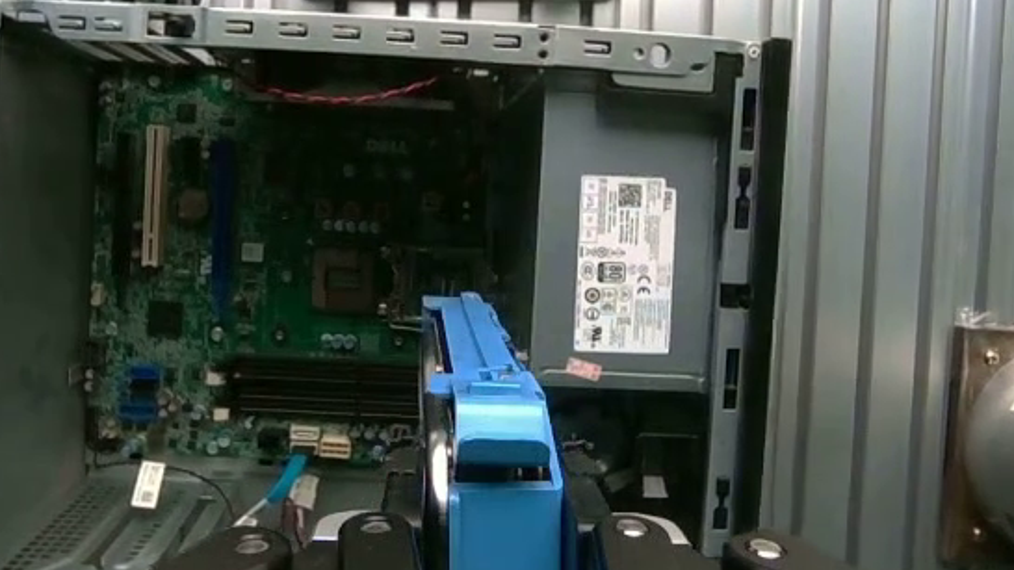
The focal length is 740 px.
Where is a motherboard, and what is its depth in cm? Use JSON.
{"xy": [275, 229], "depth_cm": 45.8}
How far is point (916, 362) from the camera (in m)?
0.49
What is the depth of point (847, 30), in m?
0.48
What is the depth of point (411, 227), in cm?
45.7
